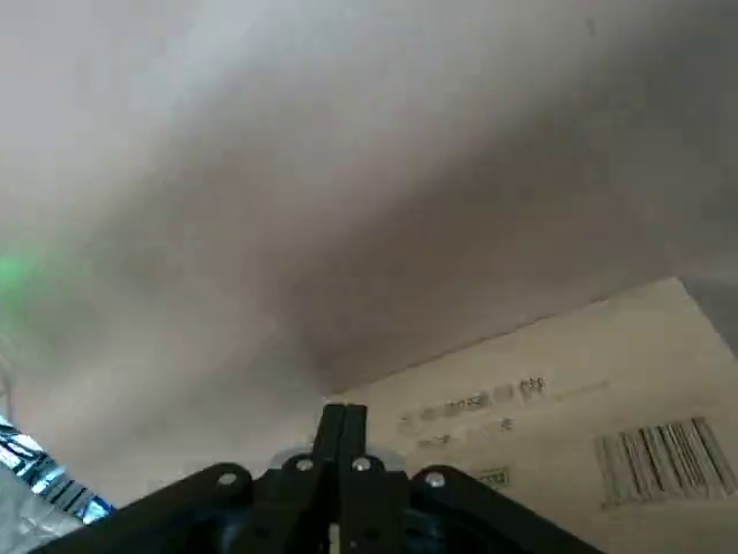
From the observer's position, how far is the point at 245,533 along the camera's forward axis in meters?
0.078

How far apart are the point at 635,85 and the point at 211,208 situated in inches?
12.87

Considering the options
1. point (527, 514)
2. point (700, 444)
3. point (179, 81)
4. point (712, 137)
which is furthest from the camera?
point (179, 81)

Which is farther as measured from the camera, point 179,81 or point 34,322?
point 34,322

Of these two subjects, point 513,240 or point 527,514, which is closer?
point 527,514

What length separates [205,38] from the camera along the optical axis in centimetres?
31.9

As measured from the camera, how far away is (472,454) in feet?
0.933

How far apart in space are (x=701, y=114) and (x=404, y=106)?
0.185 meters

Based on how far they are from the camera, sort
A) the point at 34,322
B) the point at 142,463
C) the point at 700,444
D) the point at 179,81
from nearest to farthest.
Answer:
the point at 700,444, the point at 179,81, the point at 34,322, the point at 142,463

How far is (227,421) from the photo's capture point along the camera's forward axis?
0.520 meters

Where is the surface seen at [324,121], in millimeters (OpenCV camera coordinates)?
(-34, -119, 328)

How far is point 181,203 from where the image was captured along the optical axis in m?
0.392

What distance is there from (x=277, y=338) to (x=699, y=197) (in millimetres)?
361

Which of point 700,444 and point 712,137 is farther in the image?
point 712,137

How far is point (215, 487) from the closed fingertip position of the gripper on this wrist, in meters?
0.063

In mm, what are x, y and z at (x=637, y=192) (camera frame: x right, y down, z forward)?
(181, -62, 302)

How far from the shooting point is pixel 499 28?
0.900 feet

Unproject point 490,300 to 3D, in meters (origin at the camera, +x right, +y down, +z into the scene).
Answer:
(0.098, 0.014, 0.367)

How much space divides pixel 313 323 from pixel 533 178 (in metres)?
0.230

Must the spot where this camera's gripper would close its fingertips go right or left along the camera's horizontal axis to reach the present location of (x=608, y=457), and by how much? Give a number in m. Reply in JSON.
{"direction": "right", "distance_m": 0.131}

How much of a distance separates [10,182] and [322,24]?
0.348 meters

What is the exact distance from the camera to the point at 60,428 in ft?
2.006

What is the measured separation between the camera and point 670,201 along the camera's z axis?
29.9 centimetres

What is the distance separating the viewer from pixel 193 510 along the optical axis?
0.093 m

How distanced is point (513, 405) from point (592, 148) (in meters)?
0.179

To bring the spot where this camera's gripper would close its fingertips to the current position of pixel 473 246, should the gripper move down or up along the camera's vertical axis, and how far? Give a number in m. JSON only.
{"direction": "up", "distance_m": 0.079}

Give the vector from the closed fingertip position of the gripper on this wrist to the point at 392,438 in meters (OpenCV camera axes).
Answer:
(0.025, 0.069, 0.189)
